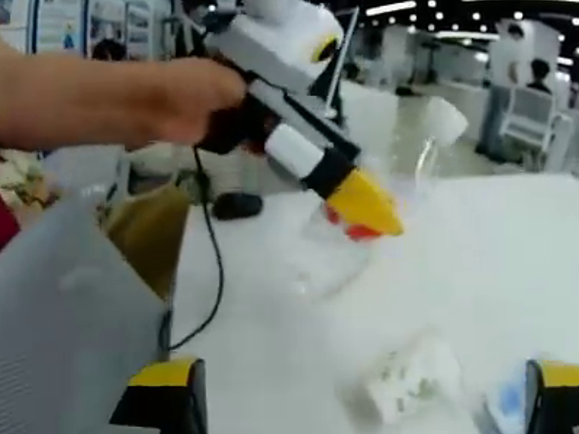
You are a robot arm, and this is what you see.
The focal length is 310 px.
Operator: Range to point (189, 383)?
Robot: It's 0.09 m away.
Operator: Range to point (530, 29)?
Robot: It's 3.03 m away.
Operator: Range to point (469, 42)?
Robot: It's 3.94 m away.
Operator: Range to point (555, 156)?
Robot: It's 2.13 m away.
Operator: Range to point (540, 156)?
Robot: It's 2.20 m away.
